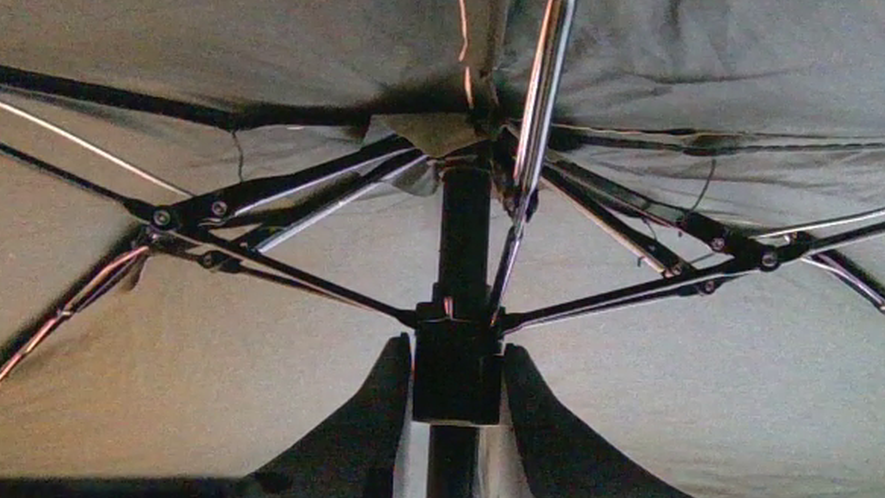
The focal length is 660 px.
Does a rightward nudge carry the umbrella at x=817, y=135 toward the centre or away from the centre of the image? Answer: Away from the centre
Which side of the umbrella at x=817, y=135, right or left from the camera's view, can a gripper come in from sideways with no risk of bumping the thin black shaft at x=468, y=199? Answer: Right
